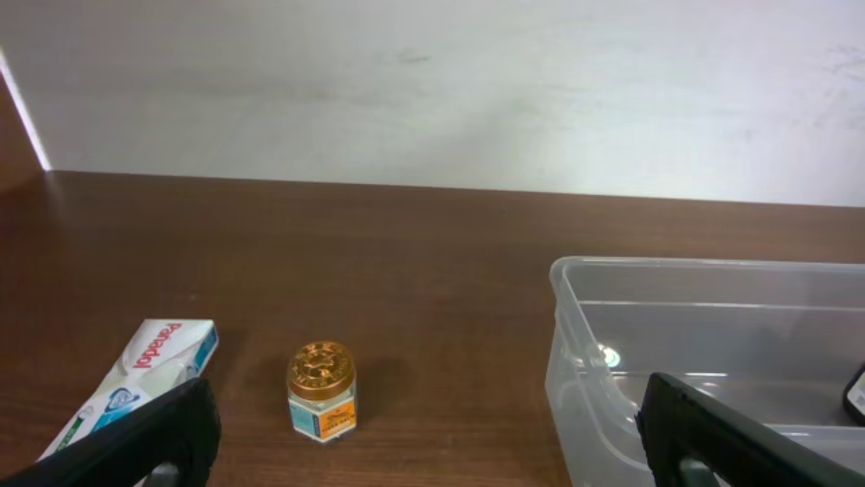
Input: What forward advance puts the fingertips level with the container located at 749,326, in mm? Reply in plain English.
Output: Along where the gripper points, the separation between its tips and the container located at 749,326 is 181 mm.
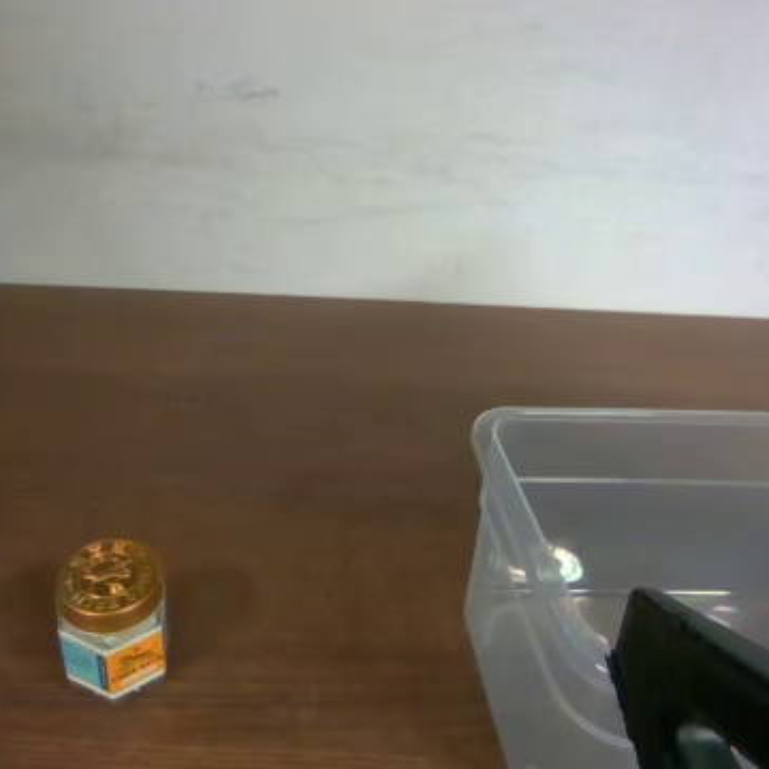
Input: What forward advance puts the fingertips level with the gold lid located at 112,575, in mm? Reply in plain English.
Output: Along where the gripper points, the separation between its tips and the gold lid located at 112,575 is 133 mm.
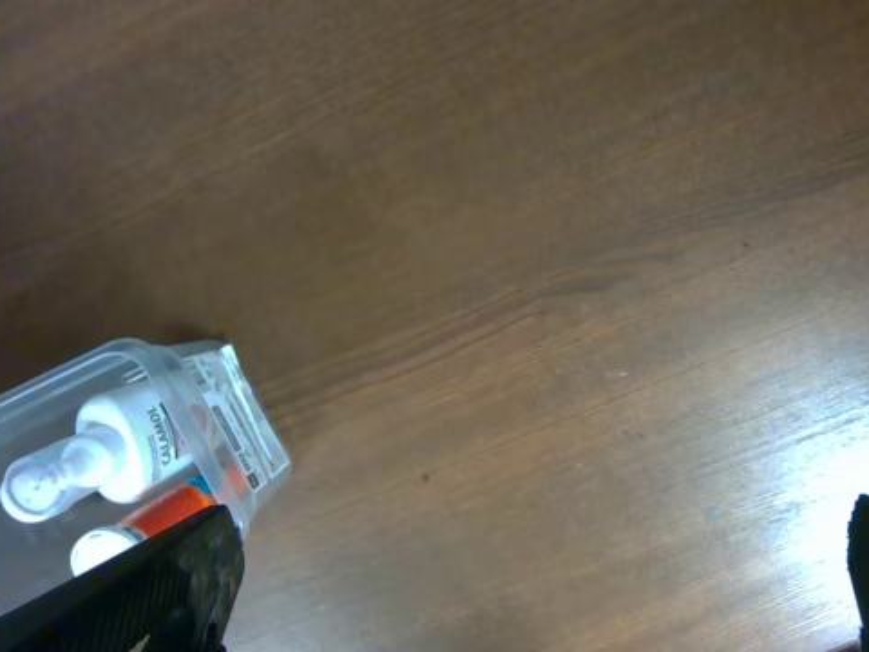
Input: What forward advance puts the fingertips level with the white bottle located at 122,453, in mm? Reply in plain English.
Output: Along where the gripper points, the separation between its tips and the white bottle located at 122,453 is 179 mm.
